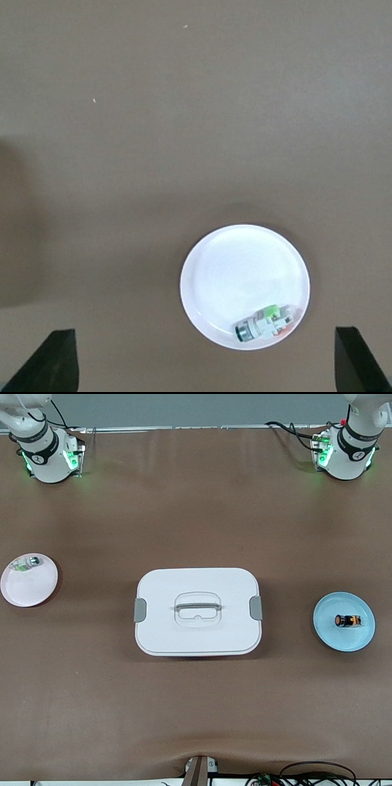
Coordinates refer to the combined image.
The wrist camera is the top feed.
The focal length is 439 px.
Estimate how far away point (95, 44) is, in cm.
62.0
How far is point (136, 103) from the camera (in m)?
0.624
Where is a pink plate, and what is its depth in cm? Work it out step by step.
Location: (222, 276)
Opposite edges: (180, 286), (309, 286)
Size in pixels = 309 - 180 = 129 px
True size ≈ 18.5 cm
Distance = focal length × true size / size in pixels = 439 × 18.5 / 129 = 63.0 cm
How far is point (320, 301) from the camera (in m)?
0.632
